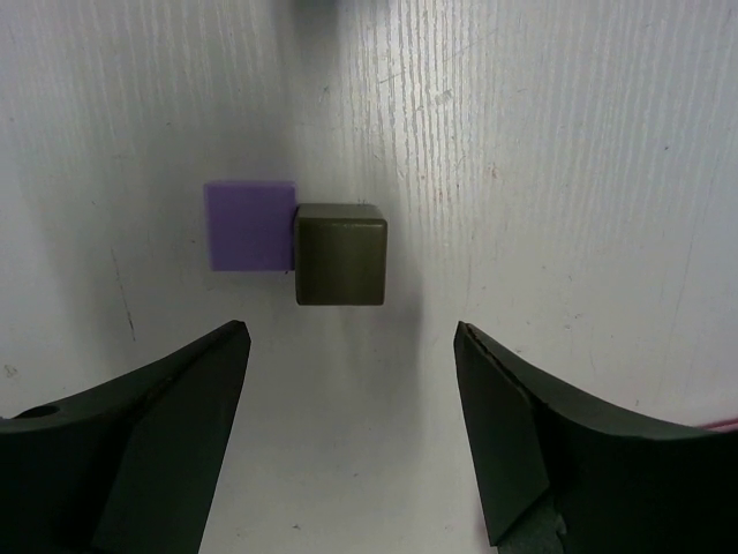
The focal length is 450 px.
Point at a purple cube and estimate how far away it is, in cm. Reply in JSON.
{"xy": [249, 212], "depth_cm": 14.9}
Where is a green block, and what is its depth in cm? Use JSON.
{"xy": [339, 237], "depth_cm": 14.0}
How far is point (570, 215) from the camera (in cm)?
17.5
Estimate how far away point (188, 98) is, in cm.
14.9
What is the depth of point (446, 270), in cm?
17.8
